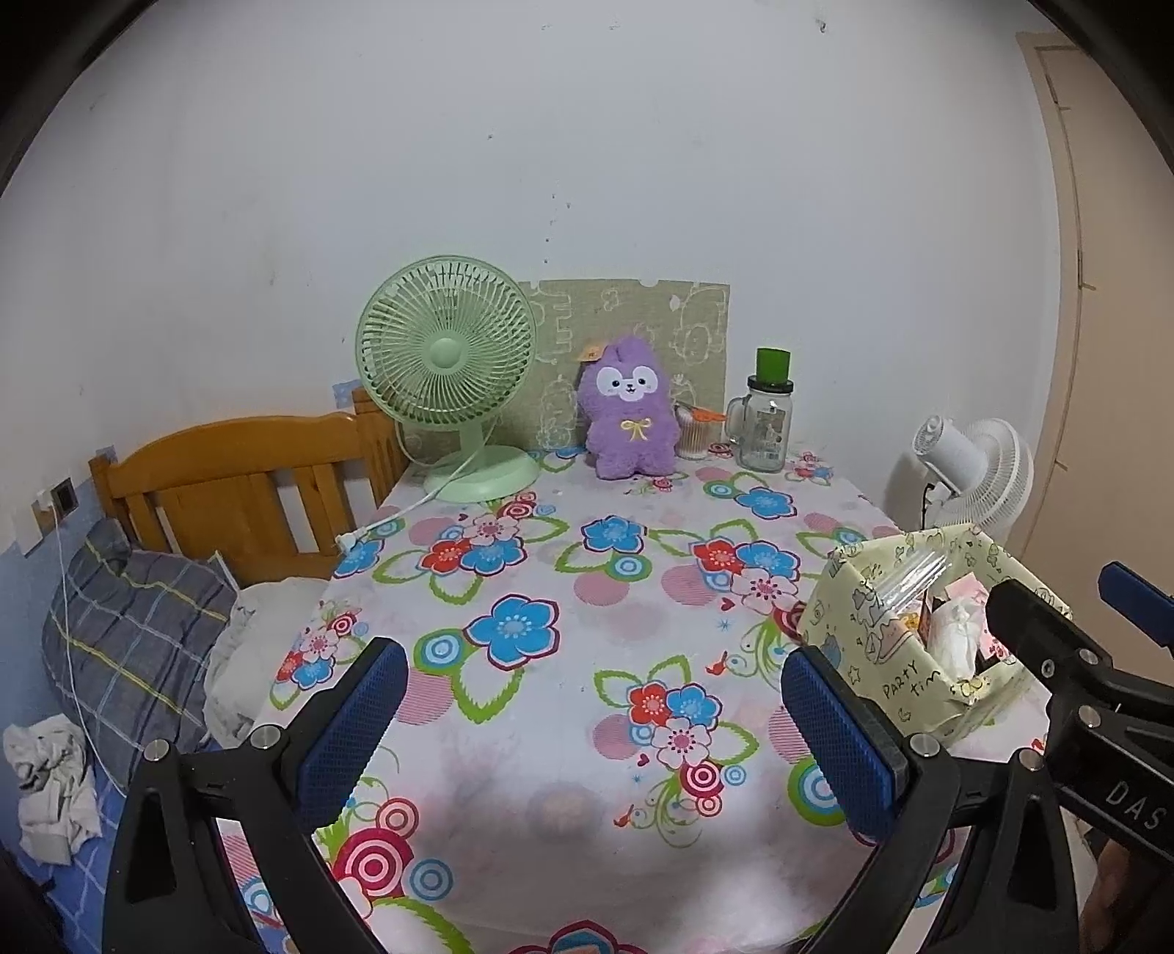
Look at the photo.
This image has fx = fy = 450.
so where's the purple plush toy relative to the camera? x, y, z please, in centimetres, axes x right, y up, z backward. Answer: (5.5, 14.5, -62.9)
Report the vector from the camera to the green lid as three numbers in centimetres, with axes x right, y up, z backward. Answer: (26.3, 21.5, -59.7)
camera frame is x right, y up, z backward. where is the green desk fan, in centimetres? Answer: (-15.6, 16.3, -46.9)
